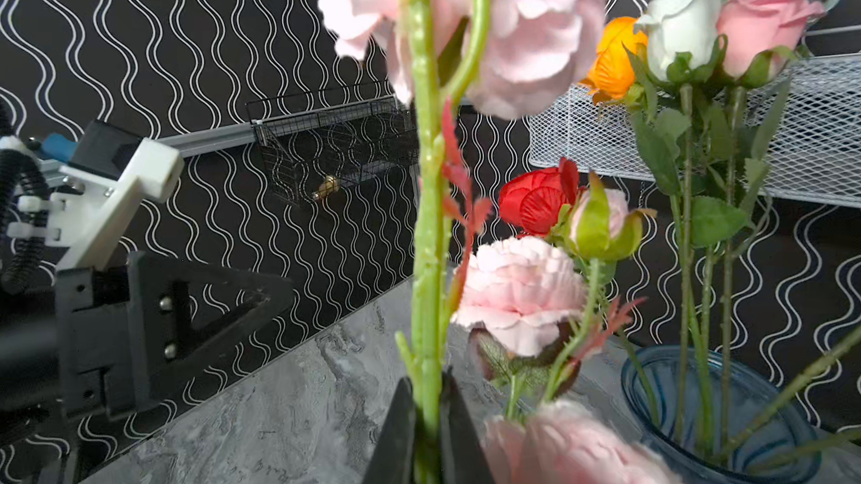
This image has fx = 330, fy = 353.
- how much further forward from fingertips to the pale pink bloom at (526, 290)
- Depth-wise, along the approach, the pale pink bloom at (526, 290) lies in front of the fingers by 5.9 cm.
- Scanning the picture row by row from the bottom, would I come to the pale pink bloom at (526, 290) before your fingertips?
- No.
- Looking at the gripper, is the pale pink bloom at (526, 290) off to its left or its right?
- To grasp the pale pink bloom at (526, 290), the jaws have to slide right.
